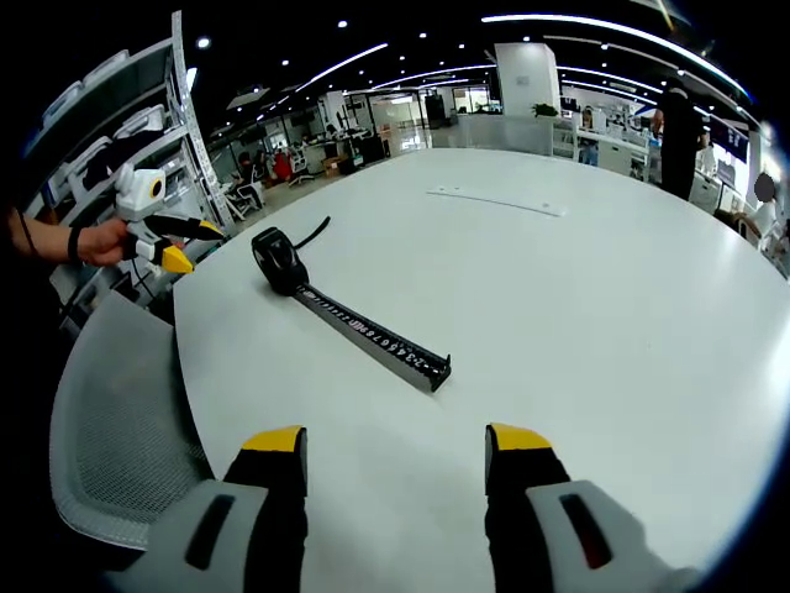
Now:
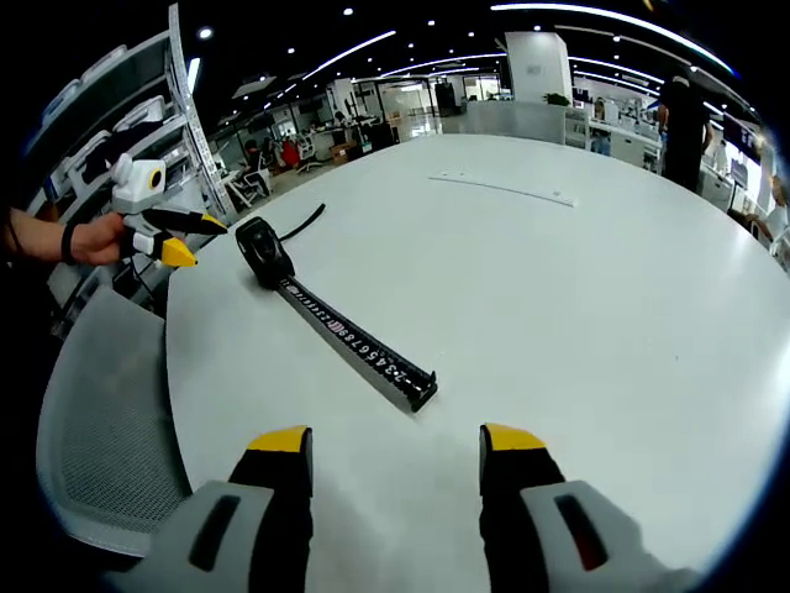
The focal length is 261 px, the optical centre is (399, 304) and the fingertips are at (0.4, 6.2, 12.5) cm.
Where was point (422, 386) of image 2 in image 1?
[441, 371]
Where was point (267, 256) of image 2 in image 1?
[284, 263]
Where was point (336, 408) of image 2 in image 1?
[353, 406]
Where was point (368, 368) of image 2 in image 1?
[395, 364]
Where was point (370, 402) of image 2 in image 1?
[390, 397]
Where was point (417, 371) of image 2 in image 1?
[434, 357]
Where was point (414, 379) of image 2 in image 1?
[432, 365]
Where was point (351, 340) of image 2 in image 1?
[377, 339]
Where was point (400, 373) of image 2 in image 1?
[422, 363]
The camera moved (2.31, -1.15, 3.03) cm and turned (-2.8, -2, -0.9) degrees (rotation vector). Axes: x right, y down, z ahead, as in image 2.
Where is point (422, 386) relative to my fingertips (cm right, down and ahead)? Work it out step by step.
Same point in image 1: (441, 371)
Lens distortion: small
Without the rotation = (441, 371) rotated by (2.8, 2, 0.9) degrees = (449, 359)
Parallax in x = 449 − 422 = 27 px
Pixels from centre = 449 − 399 = 50 px
Depth = (focal length × move right − pixels from centre × move ahead) / parallax = (261 × 2.31 − 50 × 3.03) / 27 = (602.91 − 151.5) / 27 = 451.41 / 27 = 16.7 cm
Right of the camera ≈ 1.5 cm
Down from the camera ≈ 5.4 cm
From the fingertips = (right, down, depth) − fingertips = (1.5, 5.4, 16.7) − (0.4, 6.2, 12.5) = (1.1, -0.8, 4.2) cm
Would closing now pinch that exact spot? no
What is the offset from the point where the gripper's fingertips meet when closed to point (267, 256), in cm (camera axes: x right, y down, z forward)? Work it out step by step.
Same point in image 1: (284, 263)
Lens distortion: too large to triangulate
Estimated depth ≈ 28.9 cm
Right of the camera ≈ -16.3 cm
Down from the camera ≈ -6.0 cm
From the fingertips = (right, down, depth) − fingertips = (-16.3, -6.0, 28.9) − (0.4, 6.2, 12.5) = (-16.7, -12.2, 16.4) cm
Would closing now pinch that exact spot? no
